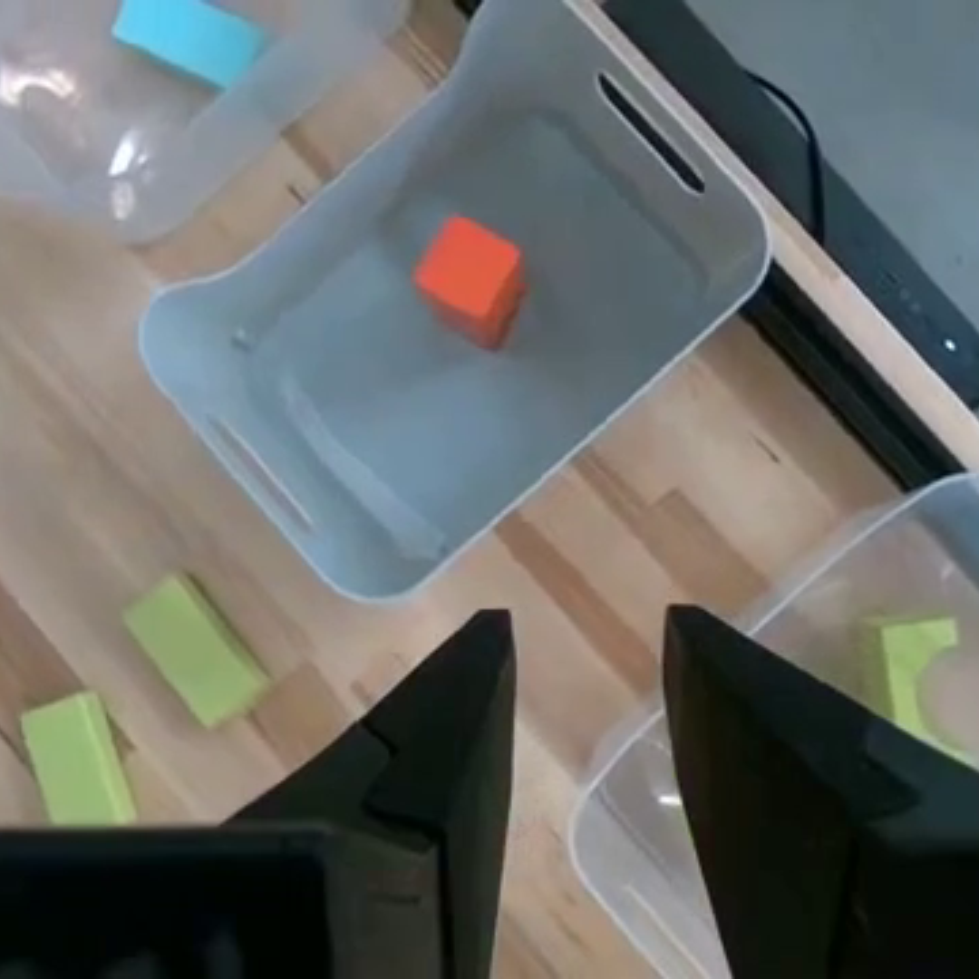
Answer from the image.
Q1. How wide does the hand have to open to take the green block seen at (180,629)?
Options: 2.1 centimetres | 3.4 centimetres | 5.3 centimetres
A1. 3.4 centimetres

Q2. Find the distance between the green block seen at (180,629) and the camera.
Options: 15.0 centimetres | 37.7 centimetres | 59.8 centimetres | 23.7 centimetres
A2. 37.7 centimetres

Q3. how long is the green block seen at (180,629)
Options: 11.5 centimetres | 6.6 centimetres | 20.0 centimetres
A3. 6.6 centimetres

